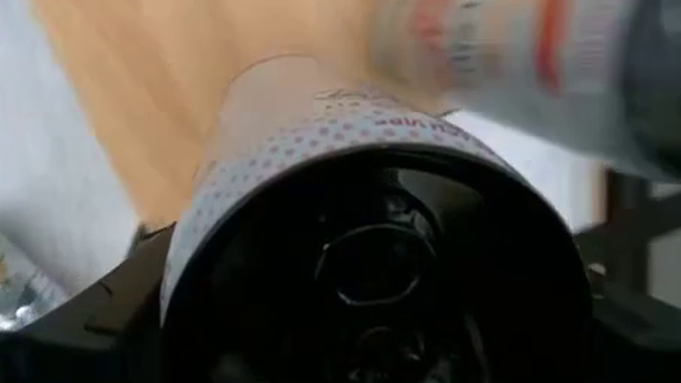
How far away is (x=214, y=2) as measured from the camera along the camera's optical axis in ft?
0.694

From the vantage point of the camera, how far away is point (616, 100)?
9.7 cm

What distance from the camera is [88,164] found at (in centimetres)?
26.1

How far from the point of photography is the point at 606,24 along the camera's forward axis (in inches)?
3.68

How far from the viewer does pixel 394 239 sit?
76 millimetres

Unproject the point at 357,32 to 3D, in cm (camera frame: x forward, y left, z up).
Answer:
(23.1, -0.8, 7.5)

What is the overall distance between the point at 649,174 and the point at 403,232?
62 millimetres

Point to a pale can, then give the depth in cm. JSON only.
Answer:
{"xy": [373, 235], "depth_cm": 7.5}

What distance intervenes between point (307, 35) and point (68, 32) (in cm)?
10.7

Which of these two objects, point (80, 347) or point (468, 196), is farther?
point (468, 196)

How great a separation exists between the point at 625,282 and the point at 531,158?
12.6cm

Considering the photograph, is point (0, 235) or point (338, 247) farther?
point (0, 235)

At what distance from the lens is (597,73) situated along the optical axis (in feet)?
0.319

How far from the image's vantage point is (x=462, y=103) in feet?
0.521

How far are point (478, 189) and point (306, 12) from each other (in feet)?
0.574

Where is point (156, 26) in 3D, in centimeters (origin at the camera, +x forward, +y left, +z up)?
(20.9, 8.2, 7.4)

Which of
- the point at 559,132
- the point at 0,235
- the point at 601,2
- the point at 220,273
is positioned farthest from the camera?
the point at 0,235

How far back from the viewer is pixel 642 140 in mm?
100
